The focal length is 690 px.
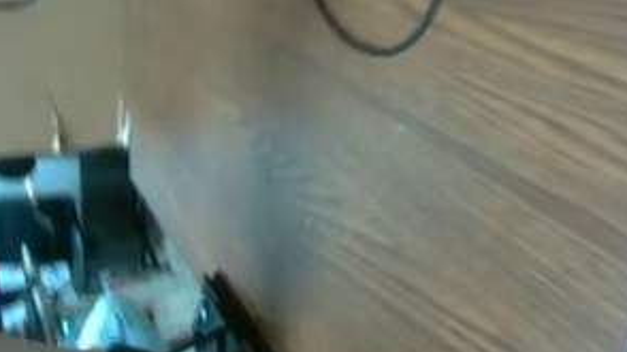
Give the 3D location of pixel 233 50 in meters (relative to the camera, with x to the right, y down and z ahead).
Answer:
(-0.082, -0.129, 0.694)

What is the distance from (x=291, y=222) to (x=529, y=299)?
28.9 centimetres

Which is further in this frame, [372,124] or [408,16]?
[372,124]

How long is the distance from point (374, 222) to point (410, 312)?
66 mm

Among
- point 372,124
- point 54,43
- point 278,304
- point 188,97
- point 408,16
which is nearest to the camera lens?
point 408,16

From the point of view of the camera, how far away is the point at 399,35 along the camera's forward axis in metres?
0.431

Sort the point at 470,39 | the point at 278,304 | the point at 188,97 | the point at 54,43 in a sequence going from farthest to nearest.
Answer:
1. the point at 54,43
2. the point at 188,97
3. the point at 278,304
4. the point at 470,39

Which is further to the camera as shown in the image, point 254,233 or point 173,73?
point 173,73

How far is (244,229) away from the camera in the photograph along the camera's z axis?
0.731 m

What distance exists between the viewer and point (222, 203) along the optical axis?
31.00 inches

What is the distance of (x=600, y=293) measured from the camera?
1.056 feet

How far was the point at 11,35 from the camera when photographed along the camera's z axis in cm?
103.9

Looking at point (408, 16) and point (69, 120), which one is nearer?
point (408, 16)

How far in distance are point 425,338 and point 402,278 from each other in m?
0.040

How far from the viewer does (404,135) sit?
0.445 metres

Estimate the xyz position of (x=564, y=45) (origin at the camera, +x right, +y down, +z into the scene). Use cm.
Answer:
(11.5, -6.0, 31.8)

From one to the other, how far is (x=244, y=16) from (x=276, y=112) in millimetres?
111

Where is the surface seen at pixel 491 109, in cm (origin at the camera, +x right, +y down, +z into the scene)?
(9.4, -3.6, 36.7)

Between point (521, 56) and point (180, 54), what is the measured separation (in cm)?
60.3

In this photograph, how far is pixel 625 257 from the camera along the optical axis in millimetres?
306

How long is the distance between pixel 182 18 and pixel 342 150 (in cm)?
41.1

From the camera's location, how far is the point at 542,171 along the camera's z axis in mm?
341

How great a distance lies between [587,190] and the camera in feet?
1.045
